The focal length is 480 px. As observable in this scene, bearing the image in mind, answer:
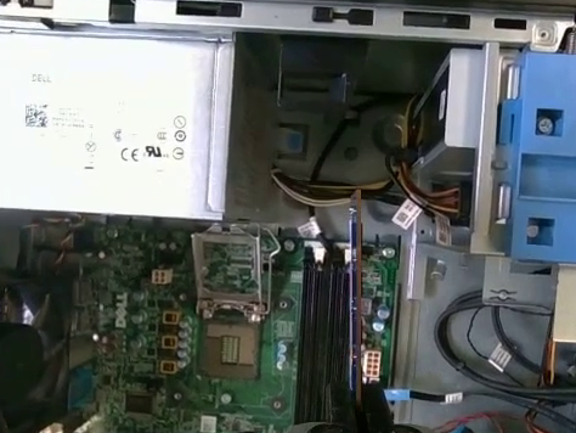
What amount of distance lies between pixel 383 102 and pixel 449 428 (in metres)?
0.246

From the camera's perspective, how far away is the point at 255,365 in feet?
1.140

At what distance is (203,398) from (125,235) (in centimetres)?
13.4

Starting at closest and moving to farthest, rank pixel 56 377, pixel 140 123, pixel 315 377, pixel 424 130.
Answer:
pixel 140 123, pixel 424 130, pixel 56 377, pixel 315 377

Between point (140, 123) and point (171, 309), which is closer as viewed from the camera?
point (140, 123)

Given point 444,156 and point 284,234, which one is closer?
point 444,156

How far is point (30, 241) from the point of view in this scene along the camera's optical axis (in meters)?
0.305

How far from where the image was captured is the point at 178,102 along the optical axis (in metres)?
0.213

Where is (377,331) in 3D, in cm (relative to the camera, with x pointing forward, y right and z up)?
(33.6, 6.4, -8.2)

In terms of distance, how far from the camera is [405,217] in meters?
0.316

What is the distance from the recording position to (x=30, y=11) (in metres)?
0.211

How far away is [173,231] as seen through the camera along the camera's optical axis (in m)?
0.359

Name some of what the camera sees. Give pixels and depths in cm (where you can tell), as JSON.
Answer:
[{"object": "ram", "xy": [355, 305]}, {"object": "blue drive bracket", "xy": [565, 153], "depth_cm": 18.3}]

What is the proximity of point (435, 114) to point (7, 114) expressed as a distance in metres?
0.193

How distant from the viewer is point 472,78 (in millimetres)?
196

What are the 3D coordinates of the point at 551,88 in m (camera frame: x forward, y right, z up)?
(0.184, 0.103, 0.050)

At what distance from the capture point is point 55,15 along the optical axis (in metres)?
0.210

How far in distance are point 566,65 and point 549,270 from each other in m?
0.153
